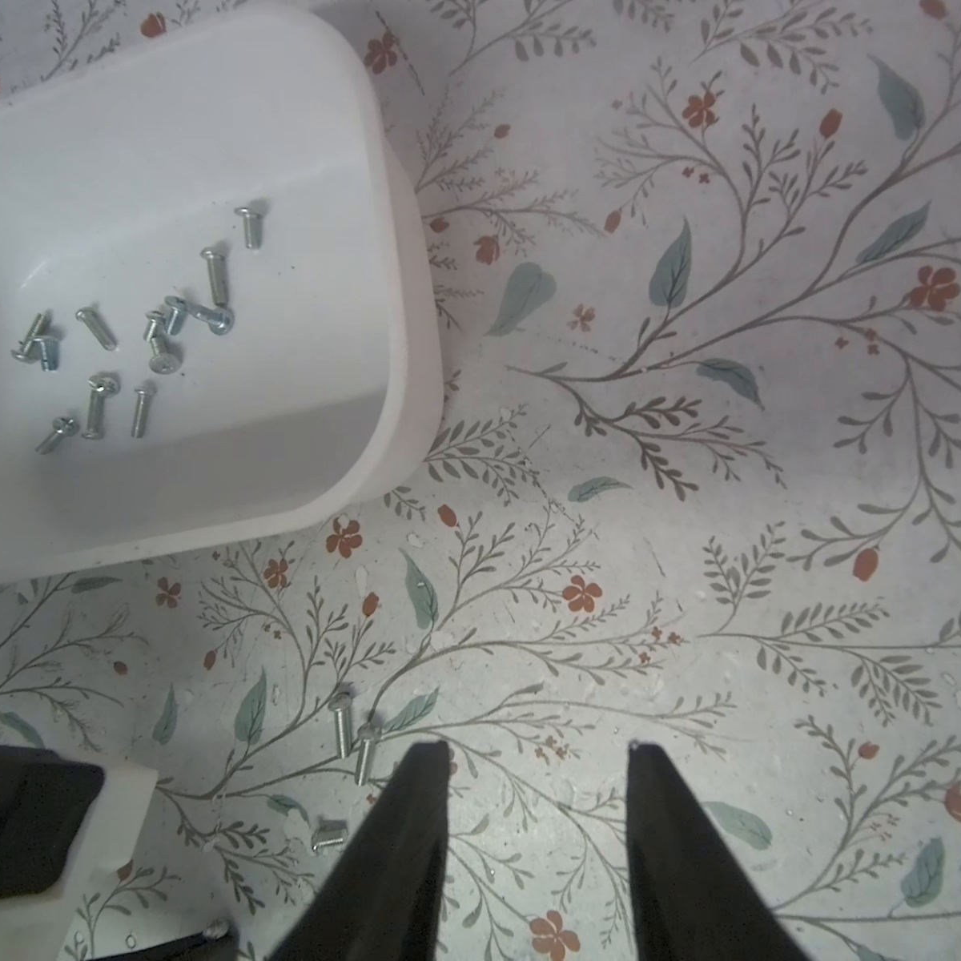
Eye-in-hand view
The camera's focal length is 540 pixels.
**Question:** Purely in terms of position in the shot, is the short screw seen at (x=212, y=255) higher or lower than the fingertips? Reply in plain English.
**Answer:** In the shot, the short screw seen at (x=212, y=255) appears higher than the fingertips.

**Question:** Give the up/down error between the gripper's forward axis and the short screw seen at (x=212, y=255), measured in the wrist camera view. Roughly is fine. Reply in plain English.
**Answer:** In the wrist camera image, the vertical offset of the short screw seen at (x=212, y=255) from the gripper's pointing line is 61 millimetres up.

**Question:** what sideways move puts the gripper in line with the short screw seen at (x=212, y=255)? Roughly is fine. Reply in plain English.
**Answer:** The horizontal offset in the image from the tool tip to the short screw seen at (x=212, y=255) is 147 millimetres to the left.

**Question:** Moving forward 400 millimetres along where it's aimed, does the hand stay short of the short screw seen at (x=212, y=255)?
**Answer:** no

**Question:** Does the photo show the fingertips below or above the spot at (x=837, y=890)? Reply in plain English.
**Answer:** In the photo, the fingertips are above the spot at (x=837, y=890).

